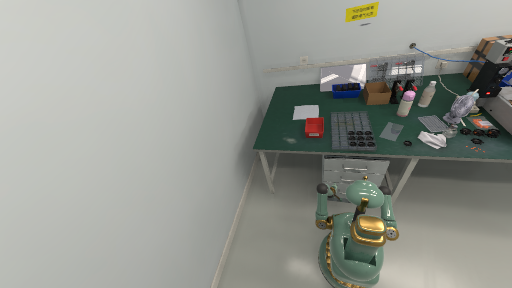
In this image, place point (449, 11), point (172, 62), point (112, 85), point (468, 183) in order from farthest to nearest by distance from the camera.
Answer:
point (468, 183), point (449, 11), point (172, 62), point (112, 85)

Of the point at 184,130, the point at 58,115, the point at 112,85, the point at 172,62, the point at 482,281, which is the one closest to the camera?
the point at 58,115

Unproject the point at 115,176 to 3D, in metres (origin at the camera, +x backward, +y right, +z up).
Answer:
(-0.746, -0.575, -0.133)

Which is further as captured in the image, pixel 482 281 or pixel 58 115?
pixel 482 281

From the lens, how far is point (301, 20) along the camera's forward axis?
172.8 centimetres

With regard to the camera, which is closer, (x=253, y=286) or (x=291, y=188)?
(x=253, y=286)

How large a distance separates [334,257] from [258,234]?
0.851 metres

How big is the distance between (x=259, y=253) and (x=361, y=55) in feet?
6.948

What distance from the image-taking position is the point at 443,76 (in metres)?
1.706

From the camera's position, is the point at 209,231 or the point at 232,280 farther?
the point at 232,280

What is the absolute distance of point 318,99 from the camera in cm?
186.8

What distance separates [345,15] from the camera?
161.9cm

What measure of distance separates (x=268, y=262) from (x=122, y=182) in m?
1.346

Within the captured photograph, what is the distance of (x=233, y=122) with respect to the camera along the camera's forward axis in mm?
1746

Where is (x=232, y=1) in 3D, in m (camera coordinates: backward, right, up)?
(-1.658, -0.214, 1.296)

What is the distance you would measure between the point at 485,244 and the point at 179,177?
7.369 feet

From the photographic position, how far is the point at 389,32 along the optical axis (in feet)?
5.324

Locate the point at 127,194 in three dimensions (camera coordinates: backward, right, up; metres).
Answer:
(-0.795, -0.560, -0.220)

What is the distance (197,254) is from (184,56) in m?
1.313

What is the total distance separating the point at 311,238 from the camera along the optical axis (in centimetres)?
163.1

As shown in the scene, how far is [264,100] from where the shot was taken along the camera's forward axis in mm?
2451

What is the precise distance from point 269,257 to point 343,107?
1500mm

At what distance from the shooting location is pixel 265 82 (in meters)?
2.265
